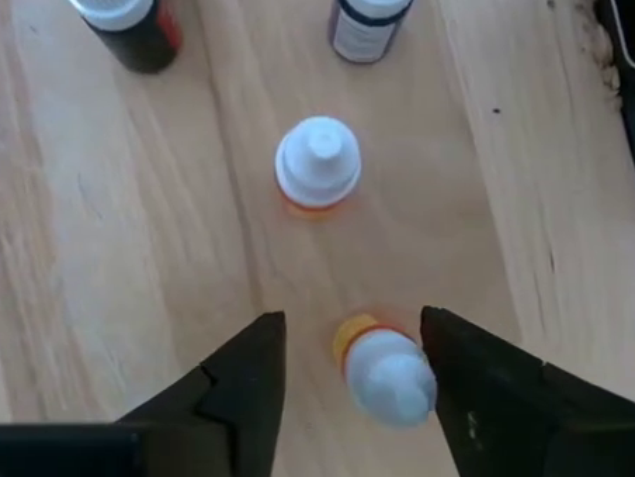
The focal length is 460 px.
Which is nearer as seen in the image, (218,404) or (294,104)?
(218,404)

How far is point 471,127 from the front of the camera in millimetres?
128

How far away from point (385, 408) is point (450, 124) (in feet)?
0.268

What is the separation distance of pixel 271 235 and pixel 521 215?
0.230 ft

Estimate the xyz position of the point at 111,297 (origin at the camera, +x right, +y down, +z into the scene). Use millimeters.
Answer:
(-56, 16, 121)

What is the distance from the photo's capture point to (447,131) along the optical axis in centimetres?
12.8

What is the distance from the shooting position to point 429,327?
3.96 inches

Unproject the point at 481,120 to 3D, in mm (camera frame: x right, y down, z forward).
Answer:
(46, -33, 129)

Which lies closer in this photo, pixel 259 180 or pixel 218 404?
pixel 218 404

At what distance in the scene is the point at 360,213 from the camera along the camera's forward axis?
126 mm

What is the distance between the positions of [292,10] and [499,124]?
0.066 meters

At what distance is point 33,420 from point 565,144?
0.541ft

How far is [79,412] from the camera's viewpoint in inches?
4.71

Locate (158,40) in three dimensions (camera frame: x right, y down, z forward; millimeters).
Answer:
(-39, -48, 110)

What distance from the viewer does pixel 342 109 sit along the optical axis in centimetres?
12.6

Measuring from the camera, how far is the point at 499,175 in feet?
0.422

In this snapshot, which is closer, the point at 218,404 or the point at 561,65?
the point at 218,404

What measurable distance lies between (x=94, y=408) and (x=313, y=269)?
0.229 feet

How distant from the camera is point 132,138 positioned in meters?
0.123

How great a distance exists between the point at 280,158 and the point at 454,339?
5.0cm

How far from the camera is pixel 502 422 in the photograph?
0.071m
